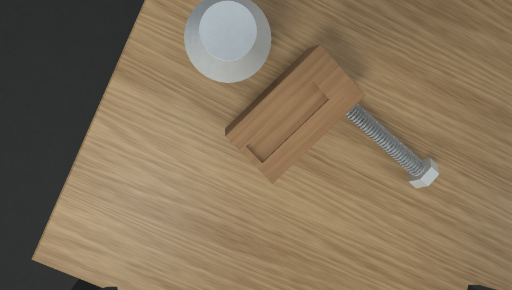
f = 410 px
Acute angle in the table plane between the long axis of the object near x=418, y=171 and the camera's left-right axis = 40°
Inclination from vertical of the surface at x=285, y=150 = 90°
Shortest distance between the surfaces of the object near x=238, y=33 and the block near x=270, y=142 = 0.02 m
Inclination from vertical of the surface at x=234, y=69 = 26°
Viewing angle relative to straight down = 10°
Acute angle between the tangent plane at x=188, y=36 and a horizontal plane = 64°
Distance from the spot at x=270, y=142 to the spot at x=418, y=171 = 0.14 m
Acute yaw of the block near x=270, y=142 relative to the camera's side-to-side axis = 44°
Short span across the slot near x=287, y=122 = 0.02 m
